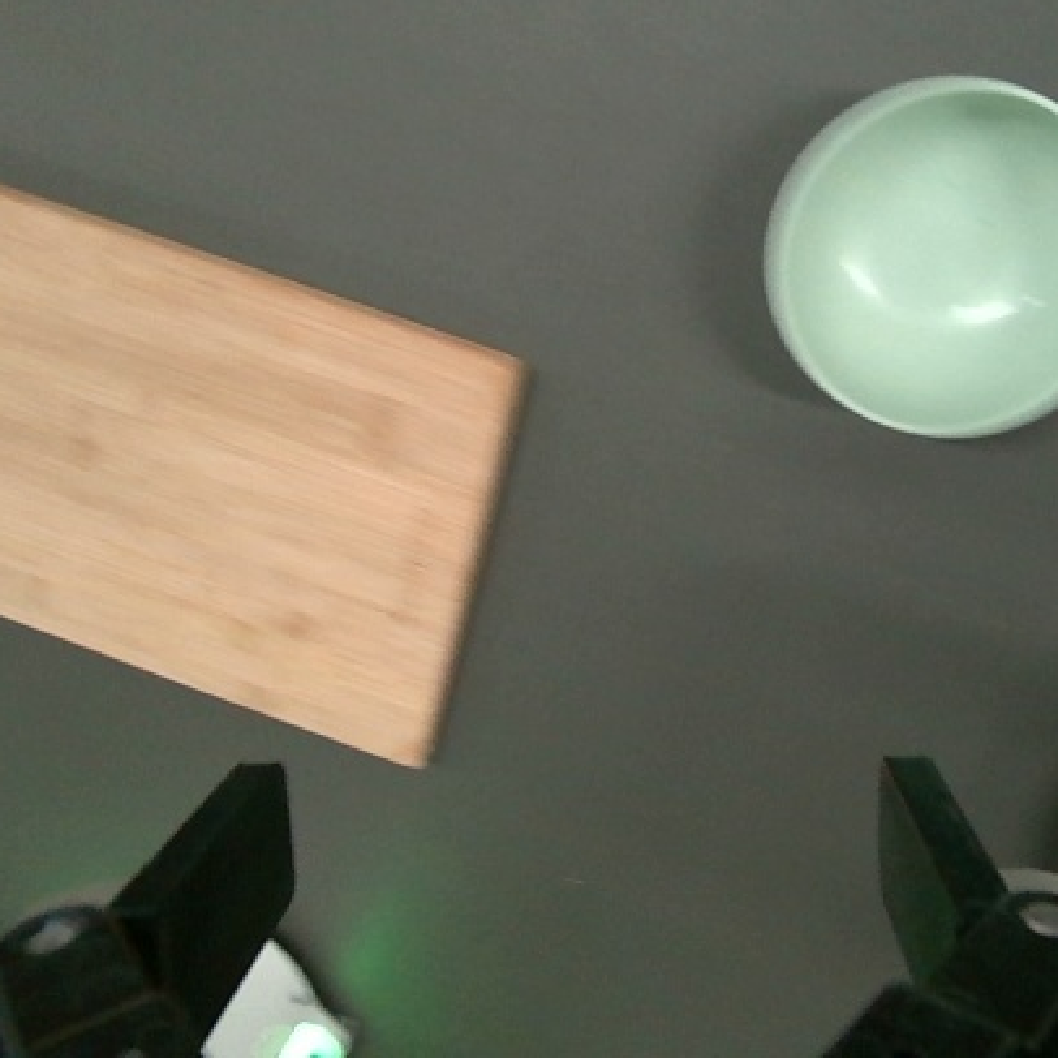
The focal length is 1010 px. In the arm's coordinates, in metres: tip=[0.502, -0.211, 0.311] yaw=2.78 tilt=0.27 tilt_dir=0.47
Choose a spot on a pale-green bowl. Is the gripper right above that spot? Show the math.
Pale-green bowl: at (952, 238)
Where the gripper would land: (752, 386)
Gap right in the image ≈ 0.085 m
Gap up in the image ≈ 0.067 m
Image right, in the arm's axes = (cos(yaw), sin(yaw)) = (cos(2.78), sin(2.78)) = (-0.935, 0.354)
Image up, in the arm's axes = (-sin(yaw), cos(yaw)) = (-0.354, -0.935)
Move = gap right · image right + gap up · image up = 0.085 · (-0.935, 0.354) + 0.067 · (-0.354, -0.935) = (-0.103, -0.033) m
Target = tip + move = (0.502, -0.211) + (-0.103, -0.033) = (0.399, -0.244) m
Length of the move = √((-0.103)² + (-0.033)²) = 0.108 m
Lined up (within 0.02 m)? 0.108 ≥ 0.02, so no
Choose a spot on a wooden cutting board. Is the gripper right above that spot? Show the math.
Wooden cutting board: at (217, 472)
Where the gripper would land: (752, 386)
Gap right in the image ≈ -0.270 m
Gap up in the image ≈ -0.047 m
Image right, in the arm's axes = (cos(yaw), sin(yaw)) = (cos(2.78), sin(2.78)) = (-0.935, 0.354)
Image up, in the arm's axes = (-sin(yaw), cos(yaw)) = (-0.354, -0.935)
Move = gap right · image right + gap up · image up = -0.270 · (-0.935, 0.354) + (-0.047) · (-0.354, -0.935) = (0.269, -0.052) m
Target = tip + move = (0.502, -0.211) + (0.269, -0.052) = (0.771, -0.263) m
Length of the move = √(0.269² + (-0.052)²) = 0.274 m
Lined up (within 0.02 m)? 0.274 ≥ 0.02, so no
